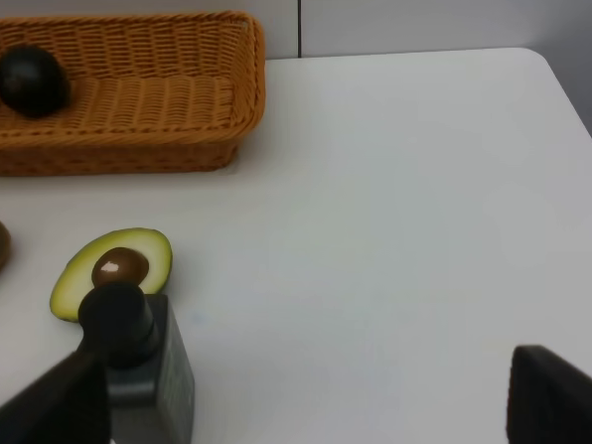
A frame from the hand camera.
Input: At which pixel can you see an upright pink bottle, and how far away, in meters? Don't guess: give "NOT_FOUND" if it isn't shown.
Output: NOT_FOUND
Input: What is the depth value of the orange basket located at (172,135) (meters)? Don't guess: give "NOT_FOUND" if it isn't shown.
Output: About 0.482 metres.
